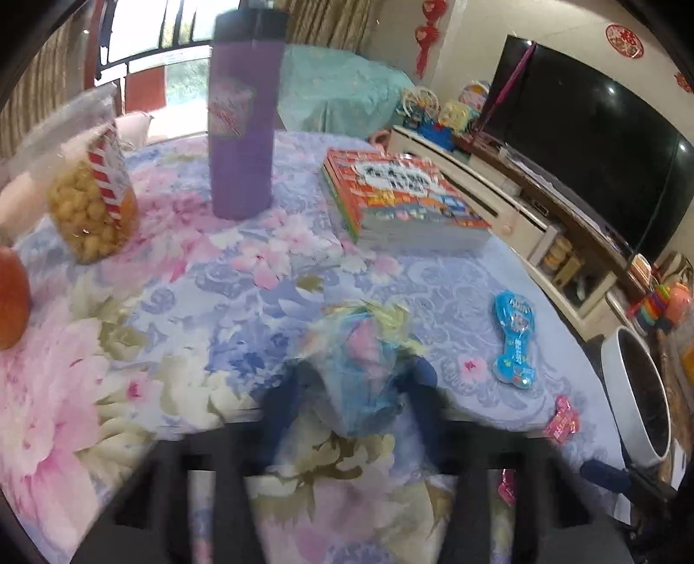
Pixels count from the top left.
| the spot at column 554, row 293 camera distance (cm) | 103.0 |
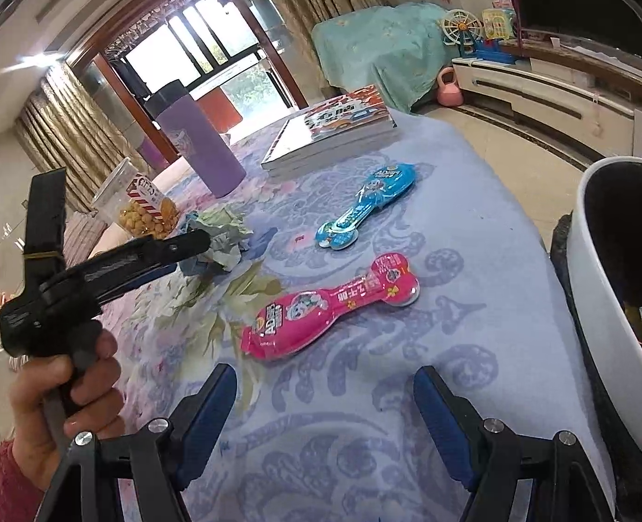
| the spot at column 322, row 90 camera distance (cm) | 212.0 |
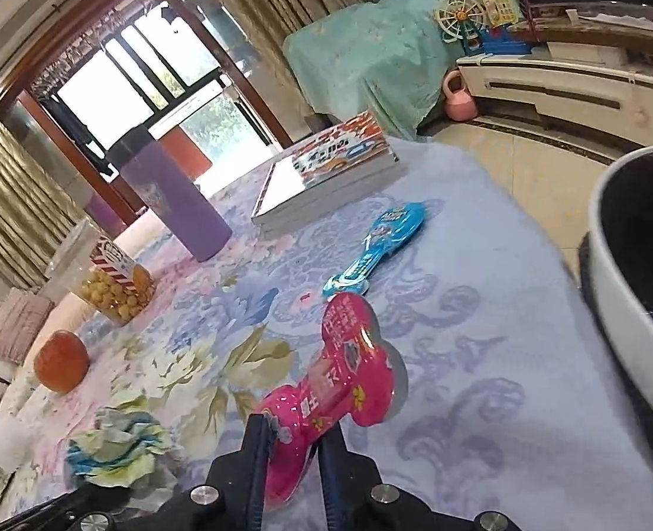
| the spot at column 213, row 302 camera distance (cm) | 32.4 |
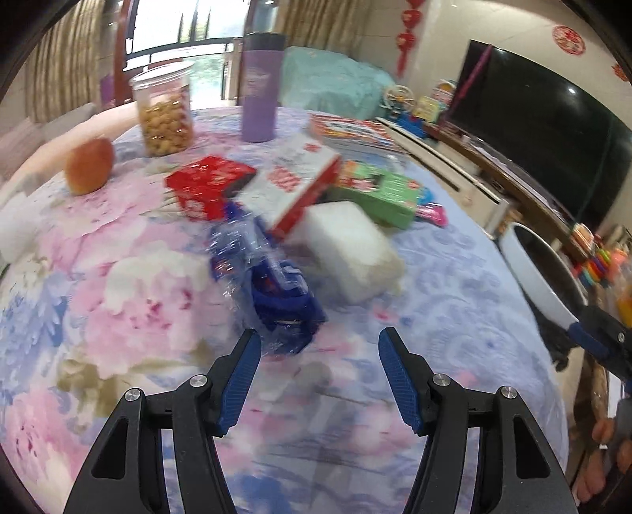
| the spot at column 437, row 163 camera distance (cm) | 134.8 |
